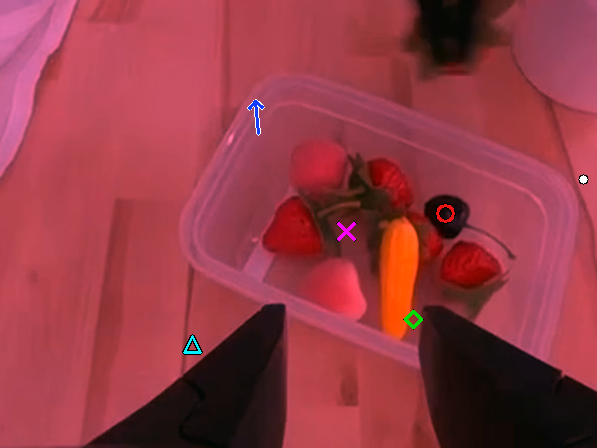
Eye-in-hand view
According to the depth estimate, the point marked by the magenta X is 31 centimetres from the camera.
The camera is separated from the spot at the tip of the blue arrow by 29 centimetres.
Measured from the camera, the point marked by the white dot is 35 centimetres away.
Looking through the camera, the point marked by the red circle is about 30 centimetres away.
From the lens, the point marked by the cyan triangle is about 28 centimetres away.
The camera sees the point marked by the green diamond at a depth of 29 centimetres.
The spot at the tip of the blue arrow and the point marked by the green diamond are 14 centimetres apart.
